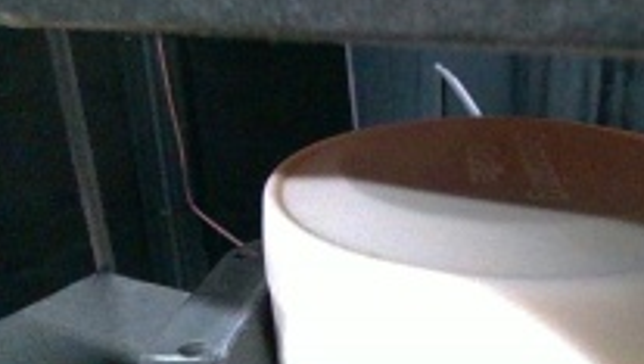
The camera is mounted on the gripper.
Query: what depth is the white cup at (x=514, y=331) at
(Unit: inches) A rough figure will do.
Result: 2 inches.
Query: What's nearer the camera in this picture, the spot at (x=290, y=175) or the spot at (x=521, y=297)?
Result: The spot at (x=521, y=297).
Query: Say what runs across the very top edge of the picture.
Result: A grey horizontal bar
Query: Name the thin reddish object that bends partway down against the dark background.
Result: It looks like a thin wire.
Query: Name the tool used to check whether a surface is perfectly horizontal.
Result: A spirit level
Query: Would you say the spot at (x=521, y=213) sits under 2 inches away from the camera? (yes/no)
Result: No.
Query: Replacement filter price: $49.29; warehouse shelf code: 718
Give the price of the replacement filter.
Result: The replacement filter costs $49.29.
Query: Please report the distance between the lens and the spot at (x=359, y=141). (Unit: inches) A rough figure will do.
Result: 4 inches.
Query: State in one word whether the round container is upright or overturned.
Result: Upright
